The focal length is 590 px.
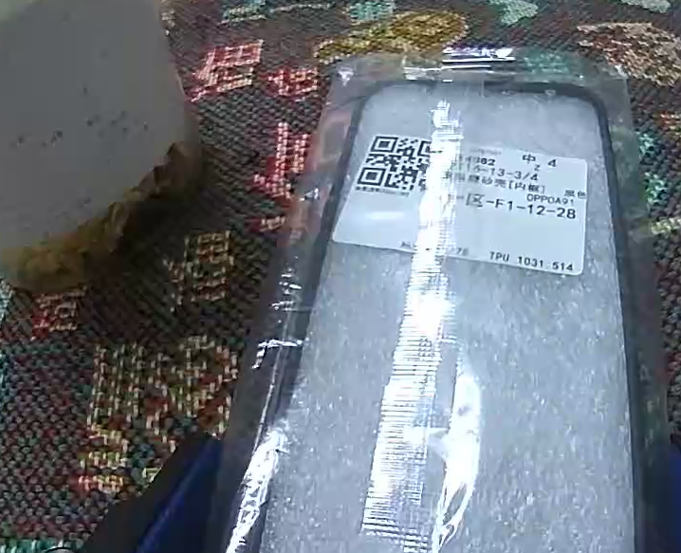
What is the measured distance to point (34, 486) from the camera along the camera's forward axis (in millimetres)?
120

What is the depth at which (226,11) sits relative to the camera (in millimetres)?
244

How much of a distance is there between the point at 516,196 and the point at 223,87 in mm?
125

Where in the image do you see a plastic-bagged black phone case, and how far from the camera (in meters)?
(450, 376), 0.104 meters

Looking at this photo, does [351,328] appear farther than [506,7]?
No

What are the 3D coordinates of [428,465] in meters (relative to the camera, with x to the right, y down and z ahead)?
(0.014, 0.032, 0.096)

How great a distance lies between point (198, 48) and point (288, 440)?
0.180 metres

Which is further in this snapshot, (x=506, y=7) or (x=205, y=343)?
(x=506, y=7)

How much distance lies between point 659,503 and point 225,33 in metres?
0.229

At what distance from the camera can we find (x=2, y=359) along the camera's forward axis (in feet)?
0.471

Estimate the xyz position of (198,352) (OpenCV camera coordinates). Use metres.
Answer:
(-0.034, 0.018, 0.136)

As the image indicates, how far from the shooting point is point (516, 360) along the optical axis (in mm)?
104

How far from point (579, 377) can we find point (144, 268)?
0.371ft

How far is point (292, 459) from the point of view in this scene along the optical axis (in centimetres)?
10.1

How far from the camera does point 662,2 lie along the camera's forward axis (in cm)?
21.3

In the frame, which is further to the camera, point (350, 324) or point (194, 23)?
point (194, 23)

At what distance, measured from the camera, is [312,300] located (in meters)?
0.118

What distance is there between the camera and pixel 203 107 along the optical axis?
0.197m
